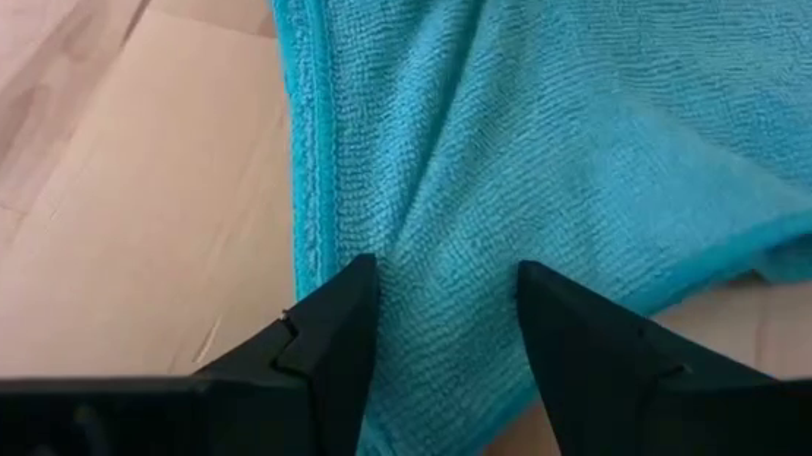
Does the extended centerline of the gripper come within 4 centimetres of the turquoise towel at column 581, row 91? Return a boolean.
false
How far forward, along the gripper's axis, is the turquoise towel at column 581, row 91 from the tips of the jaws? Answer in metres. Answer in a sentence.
Along the gripper's pointing direction, the turquoise towel at column 581, row 91 lies ahead of the fingertips by 0.031 metres.
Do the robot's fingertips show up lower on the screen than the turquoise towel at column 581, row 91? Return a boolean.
True.
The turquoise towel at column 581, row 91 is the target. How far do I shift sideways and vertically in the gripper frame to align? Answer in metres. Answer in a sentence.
The in-plane displacement from the gripper axis to the turquoise towel at column 581, row 91 amounts to 0.037 metres right and 0.039 metres up.
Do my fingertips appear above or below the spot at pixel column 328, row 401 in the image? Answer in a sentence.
The fingertips appear above the spot at pixel column 328, row 401 in the image.
